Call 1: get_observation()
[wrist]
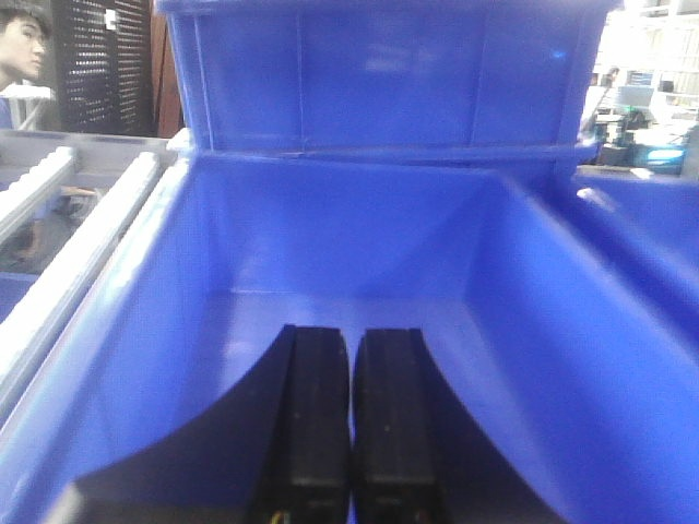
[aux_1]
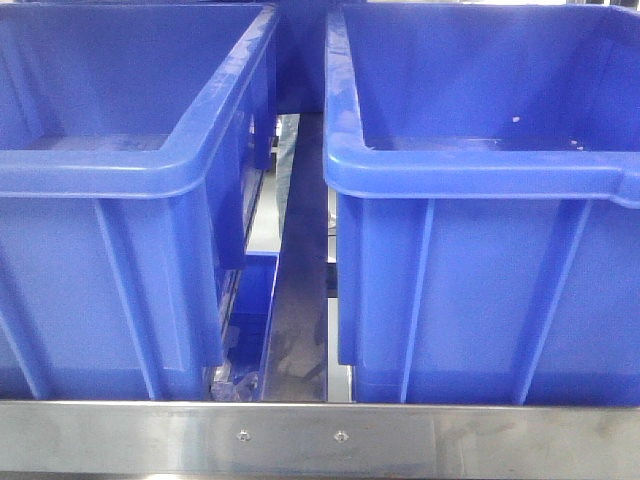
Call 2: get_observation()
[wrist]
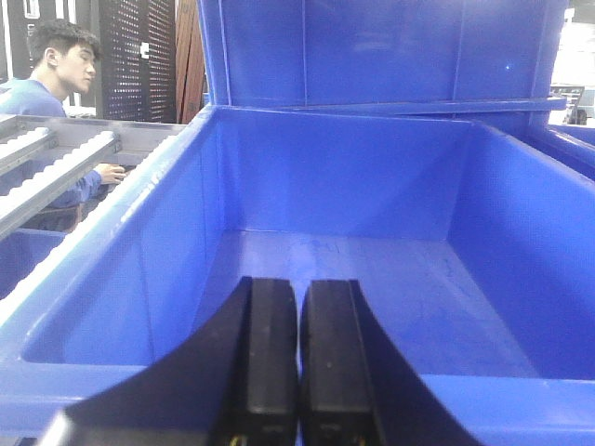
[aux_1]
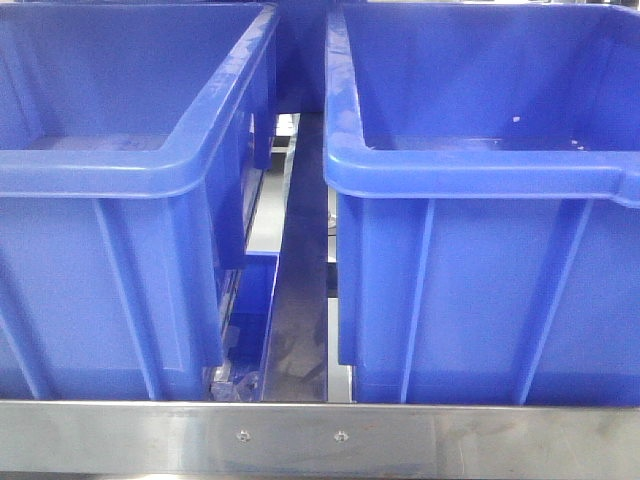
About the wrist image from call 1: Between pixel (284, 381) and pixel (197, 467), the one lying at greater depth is pixel (284, 381).
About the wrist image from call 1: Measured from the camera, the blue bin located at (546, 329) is 18.3 in away.
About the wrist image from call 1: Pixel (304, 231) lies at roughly 24.4 in from the camera.
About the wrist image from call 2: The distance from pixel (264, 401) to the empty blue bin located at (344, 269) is 19.3 in.
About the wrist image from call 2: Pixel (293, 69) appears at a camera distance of 23.1 in.
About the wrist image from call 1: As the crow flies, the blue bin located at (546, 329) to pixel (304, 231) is 11.0 in.
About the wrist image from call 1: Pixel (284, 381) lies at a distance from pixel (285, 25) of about 20.0 in.
